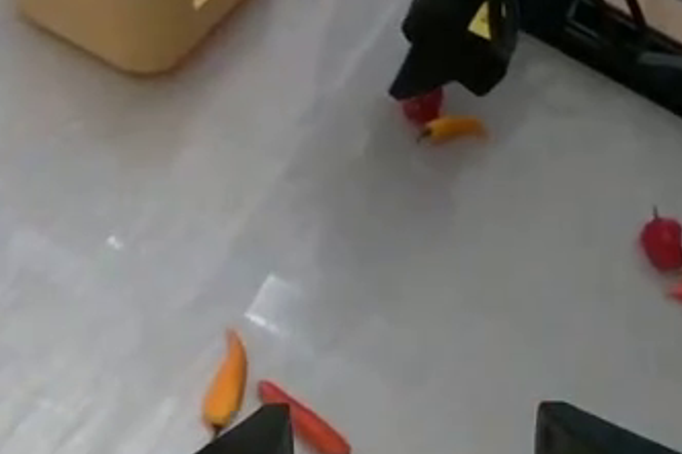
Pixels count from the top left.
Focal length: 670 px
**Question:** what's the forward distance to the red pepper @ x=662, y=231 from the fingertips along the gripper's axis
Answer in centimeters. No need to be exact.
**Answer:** Looks like 37 cm.

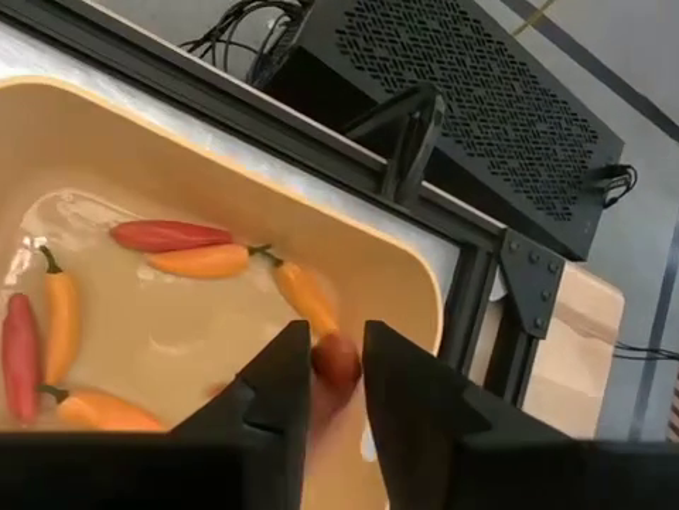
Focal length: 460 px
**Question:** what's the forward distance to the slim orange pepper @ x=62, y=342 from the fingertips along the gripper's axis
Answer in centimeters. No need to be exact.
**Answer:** Looks like 9 cm.

